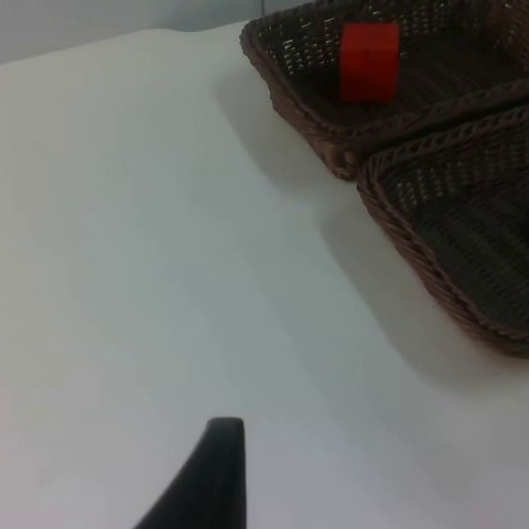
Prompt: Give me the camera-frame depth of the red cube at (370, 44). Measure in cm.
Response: The camera is 57.4 cm from the red cube at (370, 44).

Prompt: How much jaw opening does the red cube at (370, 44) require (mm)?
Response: Roughly 48 mm.

